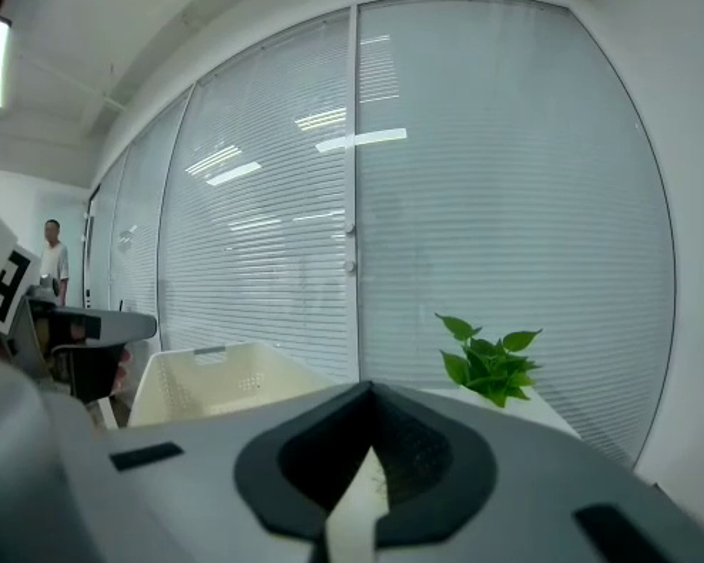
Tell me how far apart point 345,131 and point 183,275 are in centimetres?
92.4

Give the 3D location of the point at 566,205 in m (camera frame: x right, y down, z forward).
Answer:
(0.567, -0.207, 0.393)

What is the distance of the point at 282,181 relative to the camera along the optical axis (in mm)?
686

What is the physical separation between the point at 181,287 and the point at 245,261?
45.9cm

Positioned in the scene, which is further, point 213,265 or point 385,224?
point 213,265

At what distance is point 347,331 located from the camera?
1.933 feet

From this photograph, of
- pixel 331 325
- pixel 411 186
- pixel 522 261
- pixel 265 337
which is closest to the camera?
pixel 522 261

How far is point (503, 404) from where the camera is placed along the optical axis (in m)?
0.229

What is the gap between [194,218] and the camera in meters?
0.859

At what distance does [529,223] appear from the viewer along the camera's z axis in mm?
433

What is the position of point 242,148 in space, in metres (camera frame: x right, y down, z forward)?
(-0.459, -0.538, 0.767)

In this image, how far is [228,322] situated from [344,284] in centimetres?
50.5

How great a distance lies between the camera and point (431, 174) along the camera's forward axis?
52.0 cm

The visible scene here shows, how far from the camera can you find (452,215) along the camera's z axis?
50.2 cm

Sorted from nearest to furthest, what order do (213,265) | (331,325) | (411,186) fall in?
(411,186)
(331,325)
(213,265)

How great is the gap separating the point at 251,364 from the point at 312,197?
1.637ft

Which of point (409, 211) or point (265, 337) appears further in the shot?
point (265, 337)

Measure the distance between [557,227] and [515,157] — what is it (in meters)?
0.225

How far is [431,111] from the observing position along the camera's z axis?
0.516m

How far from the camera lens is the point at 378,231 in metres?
0.568

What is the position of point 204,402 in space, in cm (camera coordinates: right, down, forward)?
(-34.2, 27.2, 41.0)

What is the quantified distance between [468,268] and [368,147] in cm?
45.4

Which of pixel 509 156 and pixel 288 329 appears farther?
pixel 288 329
